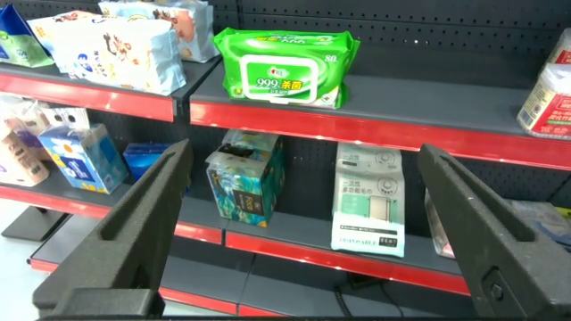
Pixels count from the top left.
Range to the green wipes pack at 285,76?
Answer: 42.6 centimetres
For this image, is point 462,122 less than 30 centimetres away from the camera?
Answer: no
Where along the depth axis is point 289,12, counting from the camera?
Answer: 63.3 centimetres
